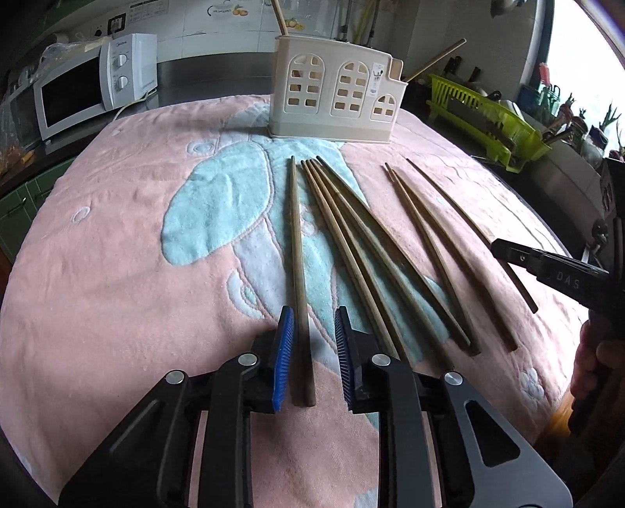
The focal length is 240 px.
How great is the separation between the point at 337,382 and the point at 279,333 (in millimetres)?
49

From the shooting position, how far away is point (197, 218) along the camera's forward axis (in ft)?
0.572

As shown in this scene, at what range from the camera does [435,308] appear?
15.2 centimetres

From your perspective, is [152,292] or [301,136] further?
[301,136]

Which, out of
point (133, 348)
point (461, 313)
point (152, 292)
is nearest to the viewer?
point (133, 348)

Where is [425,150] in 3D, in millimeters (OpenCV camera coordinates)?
(194, -179, 365)

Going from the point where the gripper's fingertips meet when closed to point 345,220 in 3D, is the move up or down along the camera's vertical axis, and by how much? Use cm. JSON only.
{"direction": "up", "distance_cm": 6.2}

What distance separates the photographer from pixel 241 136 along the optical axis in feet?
0.941

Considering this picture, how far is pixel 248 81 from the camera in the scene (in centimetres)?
70.8

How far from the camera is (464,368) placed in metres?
0.123

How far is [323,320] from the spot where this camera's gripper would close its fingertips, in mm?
10

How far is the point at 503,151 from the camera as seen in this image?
508mm

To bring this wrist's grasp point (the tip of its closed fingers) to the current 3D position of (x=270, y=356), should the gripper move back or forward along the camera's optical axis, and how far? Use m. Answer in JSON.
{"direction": "back", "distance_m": 0.053}

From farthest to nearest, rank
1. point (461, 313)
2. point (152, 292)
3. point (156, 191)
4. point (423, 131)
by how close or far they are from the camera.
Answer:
point (423, 131) > point (156, 191) > point (461, 313) > point (152, 292)

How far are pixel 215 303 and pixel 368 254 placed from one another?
0.112 meters

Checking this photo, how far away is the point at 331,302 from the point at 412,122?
565mm

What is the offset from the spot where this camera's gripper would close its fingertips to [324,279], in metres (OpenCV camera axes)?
(0.006, -0.017, 0.027)

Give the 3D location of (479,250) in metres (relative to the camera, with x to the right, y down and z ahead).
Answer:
(0.169, -0.003, 0.206)

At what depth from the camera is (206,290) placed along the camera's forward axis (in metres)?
0.136

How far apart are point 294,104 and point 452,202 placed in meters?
0.233

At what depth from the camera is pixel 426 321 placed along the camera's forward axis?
14.0cm

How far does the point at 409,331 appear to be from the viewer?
139mm

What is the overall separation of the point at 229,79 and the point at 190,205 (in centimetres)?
90.0

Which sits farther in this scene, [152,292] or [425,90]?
[425,90]

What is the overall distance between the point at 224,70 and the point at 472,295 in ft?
3.642

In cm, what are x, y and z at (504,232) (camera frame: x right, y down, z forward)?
(24.8, -2.7, 24.2)

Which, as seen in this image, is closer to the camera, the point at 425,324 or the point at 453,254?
the point at 425,324
